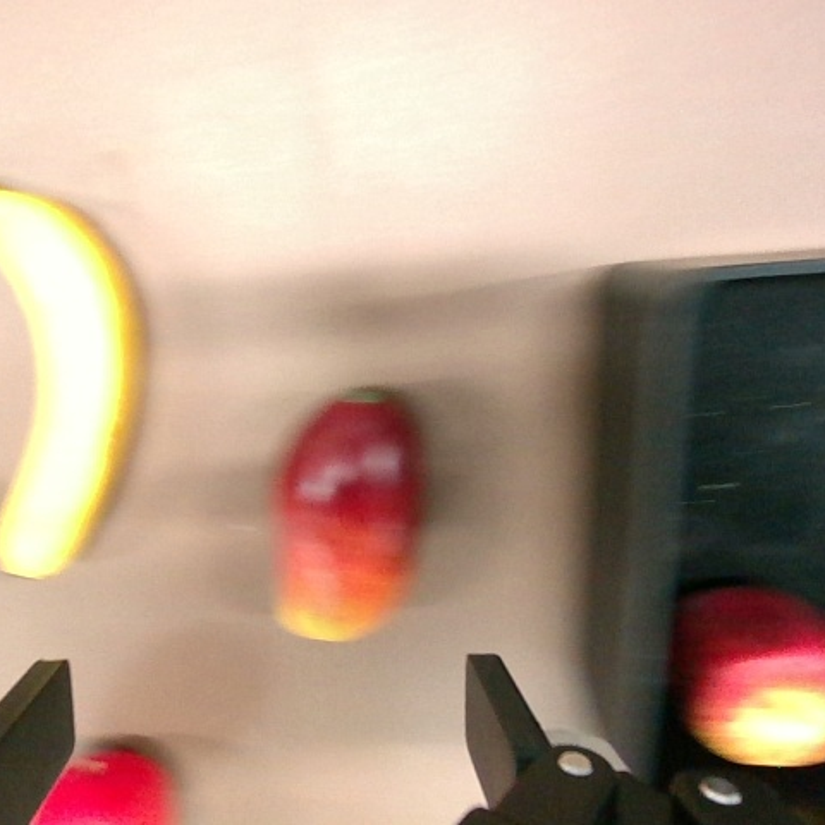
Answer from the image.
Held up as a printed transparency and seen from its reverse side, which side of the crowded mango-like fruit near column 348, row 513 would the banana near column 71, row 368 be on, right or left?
Right.
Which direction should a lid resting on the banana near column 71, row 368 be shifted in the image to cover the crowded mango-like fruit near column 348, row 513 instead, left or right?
Right.
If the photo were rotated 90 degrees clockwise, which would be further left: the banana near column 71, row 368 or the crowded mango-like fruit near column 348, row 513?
The crowded mango-like fruit.
